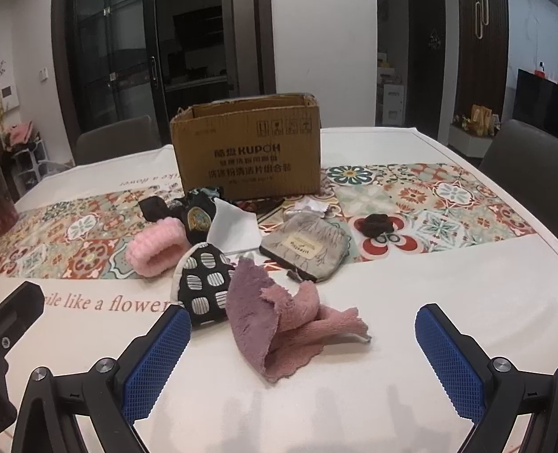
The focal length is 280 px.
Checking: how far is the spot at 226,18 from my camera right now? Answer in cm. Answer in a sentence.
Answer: It's 137.6 centimeters away.
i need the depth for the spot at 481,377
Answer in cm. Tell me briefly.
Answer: Approximately 5.3 centimeters.
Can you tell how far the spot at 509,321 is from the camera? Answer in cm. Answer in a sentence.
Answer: It's 20.9 centimeters away.
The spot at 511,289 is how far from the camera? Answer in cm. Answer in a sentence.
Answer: I'd estimate 24.2 centimeters.
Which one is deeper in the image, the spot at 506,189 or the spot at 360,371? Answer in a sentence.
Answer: The spot at 506,189 is more distant.
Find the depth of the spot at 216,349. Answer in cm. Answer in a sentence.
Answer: That's 24.0 centimeters.
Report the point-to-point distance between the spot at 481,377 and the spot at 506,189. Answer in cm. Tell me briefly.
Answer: Approximately 69.7 centimeters.
